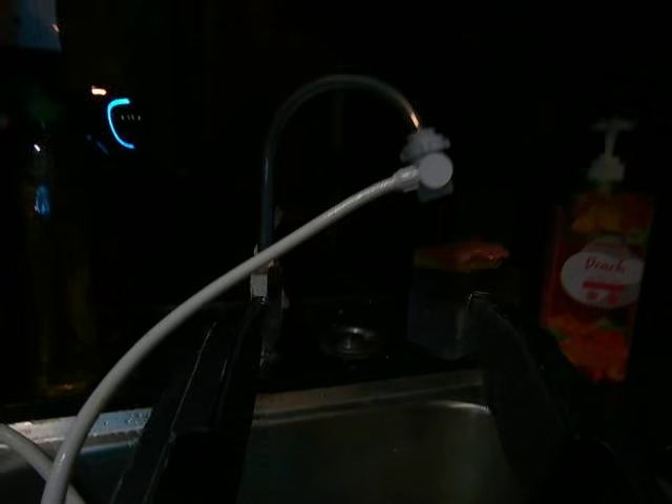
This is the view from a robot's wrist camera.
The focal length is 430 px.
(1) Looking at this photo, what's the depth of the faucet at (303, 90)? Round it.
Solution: Approx. 0.40 meters
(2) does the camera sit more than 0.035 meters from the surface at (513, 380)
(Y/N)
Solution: Y
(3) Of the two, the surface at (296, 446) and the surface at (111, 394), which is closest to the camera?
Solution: The surface at (111, 394)
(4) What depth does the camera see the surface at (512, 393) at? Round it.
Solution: Approx. 0.08 meters
